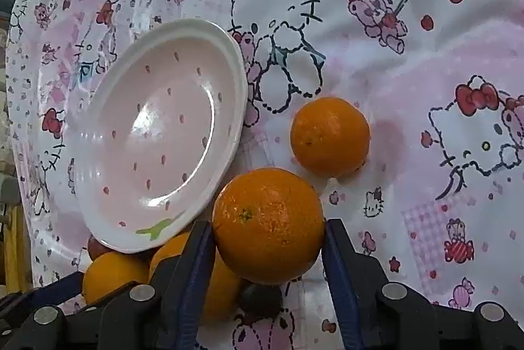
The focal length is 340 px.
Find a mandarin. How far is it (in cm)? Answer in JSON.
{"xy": [268, 223], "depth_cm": 10.7}
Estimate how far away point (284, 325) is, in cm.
17.0
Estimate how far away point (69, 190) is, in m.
0.31
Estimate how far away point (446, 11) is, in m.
0.18
